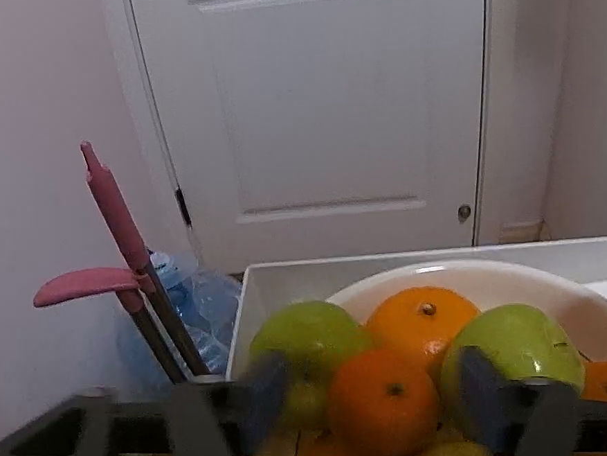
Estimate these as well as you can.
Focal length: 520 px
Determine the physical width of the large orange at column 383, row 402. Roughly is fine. About 38 mm
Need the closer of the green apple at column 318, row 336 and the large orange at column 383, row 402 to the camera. The large orange
